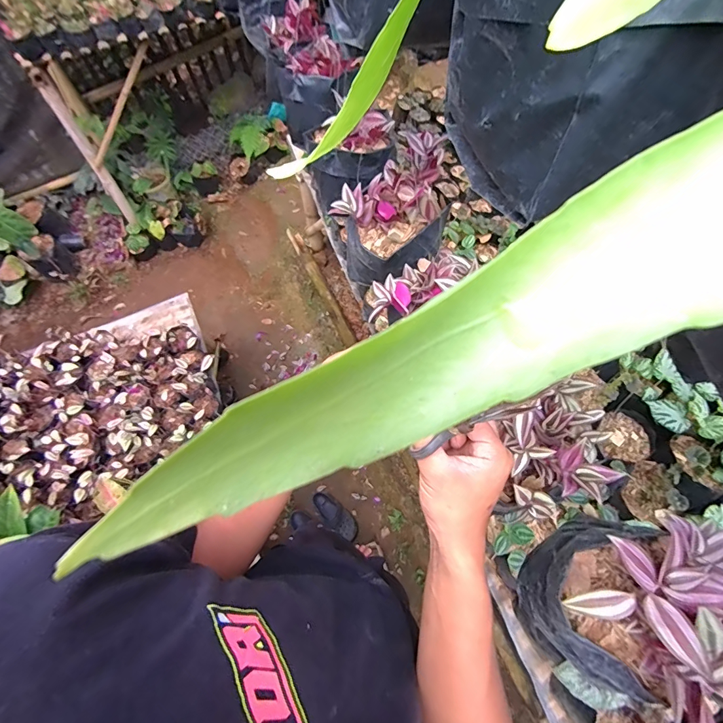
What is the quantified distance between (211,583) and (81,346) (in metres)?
1.702

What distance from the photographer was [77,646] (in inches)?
6.91

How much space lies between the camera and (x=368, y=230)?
0.590 metres

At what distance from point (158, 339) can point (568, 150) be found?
1690 millimetres

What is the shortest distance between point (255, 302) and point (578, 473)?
7.470 feet

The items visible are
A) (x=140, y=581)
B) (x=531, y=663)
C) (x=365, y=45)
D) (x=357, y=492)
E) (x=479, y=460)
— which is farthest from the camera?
(x=357, y=492)

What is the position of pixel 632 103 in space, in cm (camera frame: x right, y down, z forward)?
(10.1, -9.7, 14.4)

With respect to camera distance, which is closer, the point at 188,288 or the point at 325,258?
the point at 325,258

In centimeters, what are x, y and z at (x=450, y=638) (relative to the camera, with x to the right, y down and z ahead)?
(7.7, 23.7, 33.1)

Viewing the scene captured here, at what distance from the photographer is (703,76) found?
5.42 inches

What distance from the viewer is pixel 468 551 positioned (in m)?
0.322

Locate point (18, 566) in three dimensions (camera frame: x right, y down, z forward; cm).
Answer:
(-16.8, 10.0, 18.9)

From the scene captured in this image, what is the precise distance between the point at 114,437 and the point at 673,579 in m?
1.573

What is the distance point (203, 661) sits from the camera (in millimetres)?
204

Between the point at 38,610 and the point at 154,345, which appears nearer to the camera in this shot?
the point at 38,610

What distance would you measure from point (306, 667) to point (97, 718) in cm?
12.4

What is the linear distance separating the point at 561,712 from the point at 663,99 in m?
1.175

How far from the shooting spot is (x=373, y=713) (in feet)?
0.910

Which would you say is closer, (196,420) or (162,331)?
(196,420)

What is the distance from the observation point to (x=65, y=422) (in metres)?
1.435

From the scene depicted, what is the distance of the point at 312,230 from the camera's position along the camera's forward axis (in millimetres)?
1882

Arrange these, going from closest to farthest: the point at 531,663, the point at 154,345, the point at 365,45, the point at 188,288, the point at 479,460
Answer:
the point at 479,460
the point at 365,45
the point at 531,663
the point at 154,345
the point at 188,288

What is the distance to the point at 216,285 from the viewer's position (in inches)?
98.63
